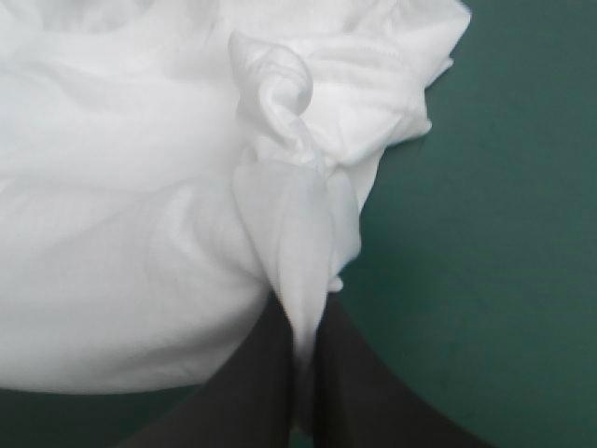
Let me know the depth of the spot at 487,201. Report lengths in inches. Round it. About 10 in from the camera.
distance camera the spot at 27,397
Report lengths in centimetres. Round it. 29 cm.
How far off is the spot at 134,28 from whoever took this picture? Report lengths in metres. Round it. 0.26 m from the camera.
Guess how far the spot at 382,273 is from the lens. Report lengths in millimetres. 260 mm from the camera.
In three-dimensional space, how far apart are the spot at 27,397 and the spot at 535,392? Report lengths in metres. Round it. Approximately 0.30 m.
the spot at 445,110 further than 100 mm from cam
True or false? true
